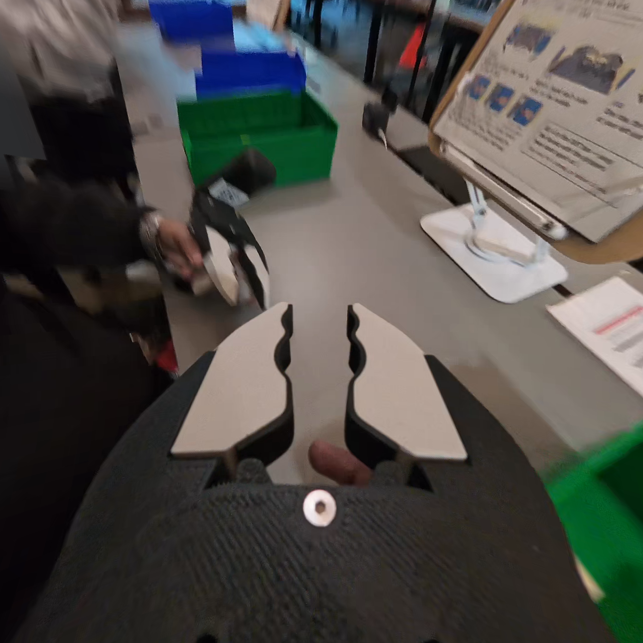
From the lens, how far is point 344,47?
11.677 feet

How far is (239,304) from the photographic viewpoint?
1.337 ft

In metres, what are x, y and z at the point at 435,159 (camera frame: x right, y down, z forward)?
(0.282, -0.401, 0.668)

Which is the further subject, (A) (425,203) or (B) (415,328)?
(A) (425,203)

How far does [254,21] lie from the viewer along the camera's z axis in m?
0.998

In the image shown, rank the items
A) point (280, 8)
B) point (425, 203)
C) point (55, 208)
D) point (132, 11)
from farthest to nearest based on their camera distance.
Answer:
point (132, 11)
point (280, 8)
point (425, 203)
point (55, 208)

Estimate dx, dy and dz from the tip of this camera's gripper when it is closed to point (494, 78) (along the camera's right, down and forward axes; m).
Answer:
(0.226, -0.310, 0.206)

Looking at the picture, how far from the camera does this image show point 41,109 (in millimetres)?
772

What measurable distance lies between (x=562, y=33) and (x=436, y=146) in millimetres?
160

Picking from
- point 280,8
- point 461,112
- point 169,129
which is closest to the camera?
point 461,112

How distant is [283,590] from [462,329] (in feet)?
1.361

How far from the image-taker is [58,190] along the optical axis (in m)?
0.354

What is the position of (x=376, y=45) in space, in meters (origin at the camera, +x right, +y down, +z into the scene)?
(0.549, -2.734, 2.674)

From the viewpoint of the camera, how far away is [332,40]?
3622mm

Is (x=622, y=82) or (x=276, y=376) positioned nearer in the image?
(x=276, y=376)

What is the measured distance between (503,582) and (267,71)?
3.530 feet

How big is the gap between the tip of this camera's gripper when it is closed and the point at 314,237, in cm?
38.0

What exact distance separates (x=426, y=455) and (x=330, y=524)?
0.028 m

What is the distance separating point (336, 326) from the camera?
391mm

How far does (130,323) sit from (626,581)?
2.294ft

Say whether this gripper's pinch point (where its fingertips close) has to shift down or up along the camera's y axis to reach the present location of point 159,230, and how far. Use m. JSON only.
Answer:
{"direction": "up", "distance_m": 0.115}

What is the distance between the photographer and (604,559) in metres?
0.252

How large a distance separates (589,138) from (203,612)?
1.481 feet

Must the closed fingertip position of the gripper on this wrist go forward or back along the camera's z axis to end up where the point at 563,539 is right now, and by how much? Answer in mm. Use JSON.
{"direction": "back", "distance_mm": 95}

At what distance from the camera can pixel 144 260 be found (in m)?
0.396

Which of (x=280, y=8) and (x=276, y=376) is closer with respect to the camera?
(x=276, y=376)

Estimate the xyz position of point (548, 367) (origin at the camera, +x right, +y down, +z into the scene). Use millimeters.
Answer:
(307, 62, 366)
